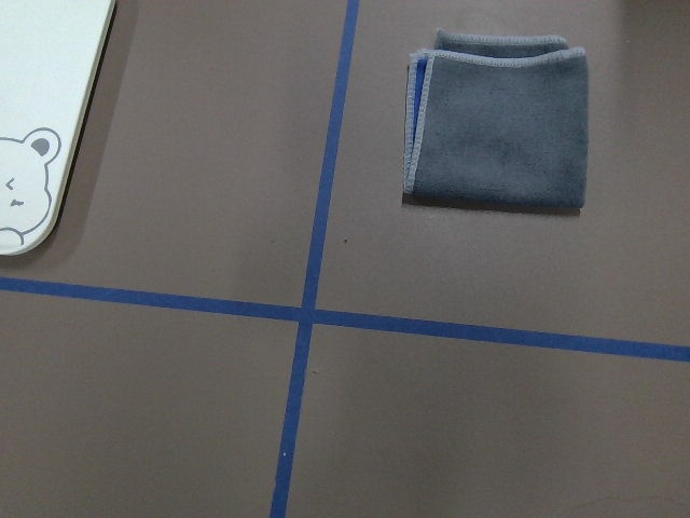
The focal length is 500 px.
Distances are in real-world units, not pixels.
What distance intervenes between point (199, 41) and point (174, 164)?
0.11 metres

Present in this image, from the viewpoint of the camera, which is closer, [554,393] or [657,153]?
[554,393]

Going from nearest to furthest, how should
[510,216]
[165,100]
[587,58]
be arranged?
[510,216] → [587,58] → [165,100]

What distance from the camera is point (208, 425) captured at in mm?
340

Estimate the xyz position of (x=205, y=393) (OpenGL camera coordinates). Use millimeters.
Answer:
(-98, -94, -346)

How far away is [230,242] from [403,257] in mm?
129

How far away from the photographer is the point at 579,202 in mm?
345

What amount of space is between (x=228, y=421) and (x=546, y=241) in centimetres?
25.3

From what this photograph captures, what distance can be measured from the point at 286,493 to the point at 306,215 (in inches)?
7.54

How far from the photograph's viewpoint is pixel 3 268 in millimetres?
385

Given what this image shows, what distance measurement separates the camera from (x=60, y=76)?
1.392ft

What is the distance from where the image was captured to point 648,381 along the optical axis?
0.32 m

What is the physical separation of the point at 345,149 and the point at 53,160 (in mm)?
238

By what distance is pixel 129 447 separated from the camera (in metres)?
0.34

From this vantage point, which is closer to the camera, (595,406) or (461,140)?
(595,406)

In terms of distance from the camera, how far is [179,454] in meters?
0.34

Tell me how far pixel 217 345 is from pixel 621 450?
0.898 ft

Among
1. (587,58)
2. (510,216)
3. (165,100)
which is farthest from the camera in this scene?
(165,100)

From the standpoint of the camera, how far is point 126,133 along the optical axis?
1.330 ft

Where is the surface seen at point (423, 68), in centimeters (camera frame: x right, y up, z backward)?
(5.9, 14.5, -38.4)

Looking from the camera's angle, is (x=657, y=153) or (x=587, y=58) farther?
(x=587, y=58)

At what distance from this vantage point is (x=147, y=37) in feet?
1.40

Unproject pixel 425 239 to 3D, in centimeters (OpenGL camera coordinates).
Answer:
(5.7, 1.3, -35.8)
